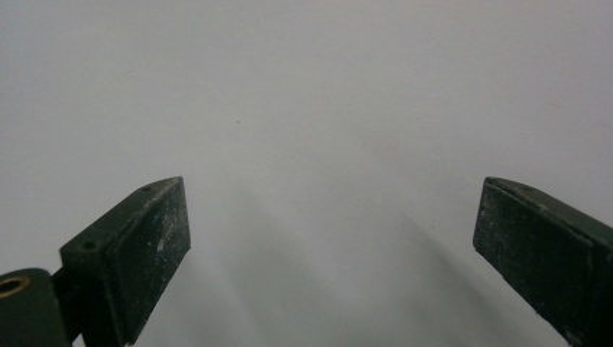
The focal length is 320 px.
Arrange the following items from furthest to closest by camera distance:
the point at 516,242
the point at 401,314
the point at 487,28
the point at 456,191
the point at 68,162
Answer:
the point at 487,28 > the point at 68,162 > the point at 456,191 > the point at 401,314 > the point at 516,242

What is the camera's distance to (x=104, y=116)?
159 mm

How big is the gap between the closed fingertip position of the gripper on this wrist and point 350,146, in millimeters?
33

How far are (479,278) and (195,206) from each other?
4.20 inches

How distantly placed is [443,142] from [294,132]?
6.6 centimetres

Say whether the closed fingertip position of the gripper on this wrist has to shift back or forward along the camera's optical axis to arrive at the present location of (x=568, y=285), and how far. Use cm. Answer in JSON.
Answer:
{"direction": "back", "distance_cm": 4.8}

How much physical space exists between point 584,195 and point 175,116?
0.179 m

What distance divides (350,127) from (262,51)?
0.256 feet

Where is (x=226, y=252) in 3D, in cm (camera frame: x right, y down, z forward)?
(-2.9, 2.9, 11.4)

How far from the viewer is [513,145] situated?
5.26 inches

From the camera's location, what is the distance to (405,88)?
0.157 meters

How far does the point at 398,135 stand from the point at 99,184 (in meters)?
0.132

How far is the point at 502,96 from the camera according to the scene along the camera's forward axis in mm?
151

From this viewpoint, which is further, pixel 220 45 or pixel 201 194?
pixel 220 45

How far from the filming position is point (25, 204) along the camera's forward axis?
131mm

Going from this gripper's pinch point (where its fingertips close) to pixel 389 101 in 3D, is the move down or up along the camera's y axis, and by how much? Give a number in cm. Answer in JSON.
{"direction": "up", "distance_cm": 4.1}

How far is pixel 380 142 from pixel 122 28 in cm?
19.0

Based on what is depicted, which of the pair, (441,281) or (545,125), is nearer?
(441,281)

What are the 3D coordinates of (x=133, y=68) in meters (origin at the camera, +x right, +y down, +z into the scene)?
(-0.100, -0.061, 0.182)

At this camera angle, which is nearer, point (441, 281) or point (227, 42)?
point (441, 281)

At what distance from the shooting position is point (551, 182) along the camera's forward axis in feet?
0.402

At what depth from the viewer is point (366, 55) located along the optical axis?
175 millimetres

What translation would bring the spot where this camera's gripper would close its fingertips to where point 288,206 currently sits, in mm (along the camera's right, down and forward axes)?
(-16, 6, 11)

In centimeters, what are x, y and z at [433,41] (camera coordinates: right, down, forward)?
(7.2, -7.5, 17.8)

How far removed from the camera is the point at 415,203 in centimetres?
12.0

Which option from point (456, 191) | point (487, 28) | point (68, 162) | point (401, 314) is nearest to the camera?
point (401, 314)

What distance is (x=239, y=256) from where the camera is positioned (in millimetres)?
113
